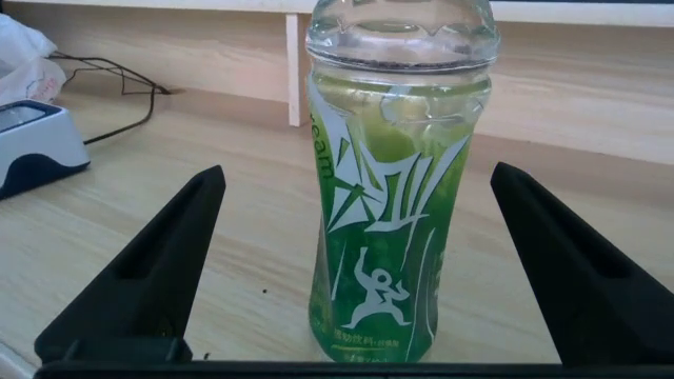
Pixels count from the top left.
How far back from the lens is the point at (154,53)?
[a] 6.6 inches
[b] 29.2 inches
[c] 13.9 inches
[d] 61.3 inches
[b]
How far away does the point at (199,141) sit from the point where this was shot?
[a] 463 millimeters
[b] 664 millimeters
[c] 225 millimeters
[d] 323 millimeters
[a]
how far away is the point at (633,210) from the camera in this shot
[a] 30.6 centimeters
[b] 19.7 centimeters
[a]
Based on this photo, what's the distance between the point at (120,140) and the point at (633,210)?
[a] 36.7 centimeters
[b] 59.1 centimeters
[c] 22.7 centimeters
[b]
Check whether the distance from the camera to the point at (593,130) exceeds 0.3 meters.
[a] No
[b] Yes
[b]
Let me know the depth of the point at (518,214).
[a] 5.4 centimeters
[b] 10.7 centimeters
[b]
